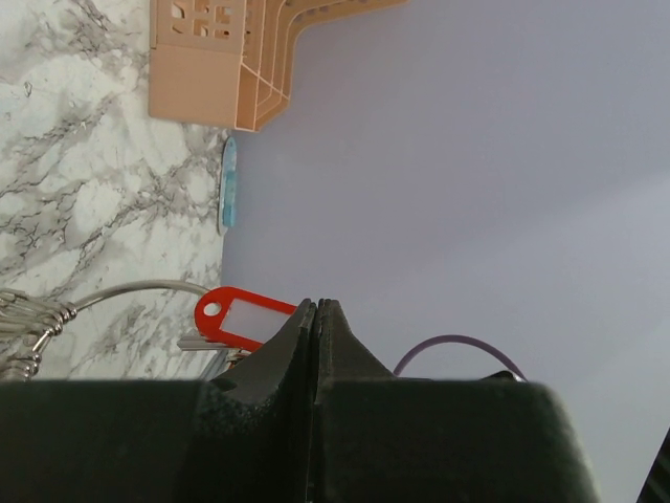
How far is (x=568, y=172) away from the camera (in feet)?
2.316

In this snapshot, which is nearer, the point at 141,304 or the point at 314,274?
the point at 141,304

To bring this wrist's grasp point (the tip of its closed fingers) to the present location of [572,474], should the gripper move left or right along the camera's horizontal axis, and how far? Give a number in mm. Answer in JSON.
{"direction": "right", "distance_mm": 24}

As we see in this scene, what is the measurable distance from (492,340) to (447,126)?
1.325 ft

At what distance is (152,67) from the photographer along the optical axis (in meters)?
0.395

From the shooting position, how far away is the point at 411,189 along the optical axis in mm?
736

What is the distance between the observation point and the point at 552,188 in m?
0.713

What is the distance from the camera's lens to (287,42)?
0.648m

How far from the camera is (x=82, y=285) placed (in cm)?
33.8

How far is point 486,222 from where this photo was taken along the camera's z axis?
735 mm

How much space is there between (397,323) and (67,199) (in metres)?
0.602

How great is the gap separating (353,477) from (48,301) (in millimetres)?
346

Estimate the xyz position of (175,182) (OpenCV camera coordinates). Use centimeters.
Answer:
(-19.8, -9.0, 49.5)

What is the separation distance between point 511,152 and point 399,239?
24.5cm

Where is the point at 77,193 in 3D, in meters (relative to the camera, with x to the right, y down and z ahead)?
(-0.202, -0.049, 0.315)

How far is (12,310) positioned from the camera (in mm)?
265

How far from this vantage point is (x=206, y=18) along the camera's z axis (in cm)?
38.6

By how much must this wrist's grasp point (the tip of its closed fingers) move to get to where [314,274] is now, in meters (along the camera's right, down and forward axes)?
(-0.039, 0.014, 0.633)

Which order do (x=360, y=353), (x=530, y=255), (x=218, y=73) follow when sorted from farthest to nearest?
1. (x=530, y=255)
2. (x=218, y=73)
3. (x=360, y=353)

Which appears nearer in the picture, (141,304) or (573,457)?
(573,457)

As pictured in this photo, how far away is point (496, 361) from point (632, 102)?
506 mm

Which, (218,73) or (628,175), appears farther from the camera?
(628,175)

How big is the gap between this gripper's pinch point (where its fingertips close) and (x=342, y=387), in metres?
0.116

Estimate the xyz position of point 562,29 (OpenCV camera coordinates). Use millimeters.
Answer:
(366, -371, 663)

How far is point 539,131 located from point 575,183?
111 mm

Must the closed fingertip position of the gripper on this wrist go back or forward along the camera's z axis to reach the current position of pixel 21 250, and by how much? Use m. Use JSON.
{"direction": "forward", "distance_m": 0.117}

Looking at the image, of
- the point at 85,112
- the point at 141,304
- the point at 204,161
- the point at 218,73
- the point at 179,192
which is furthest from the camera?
the point at 204,161
